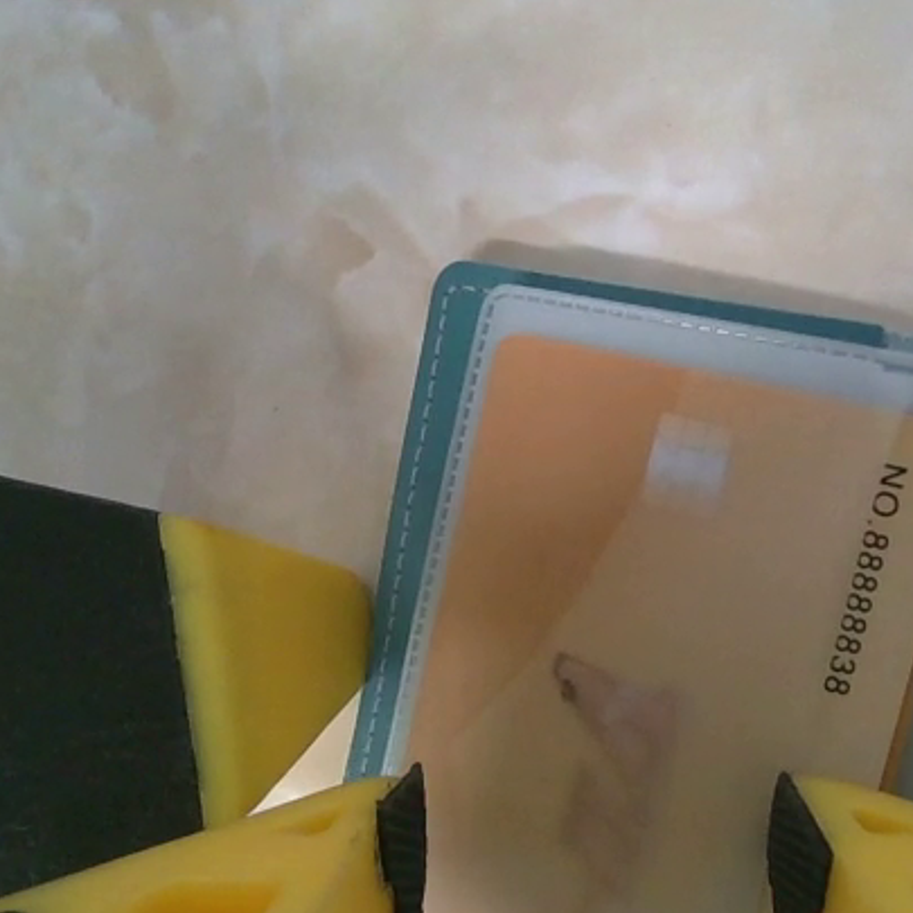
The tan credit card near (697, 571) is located 29mm from the end effector's fingertips.
